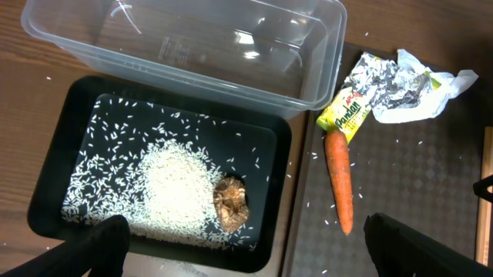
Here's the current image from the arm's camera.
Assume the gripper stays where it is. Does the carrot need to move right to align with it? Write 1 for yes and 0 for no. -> 0
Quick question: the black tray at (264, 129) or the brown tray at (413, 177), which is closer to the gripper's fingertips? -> black tray
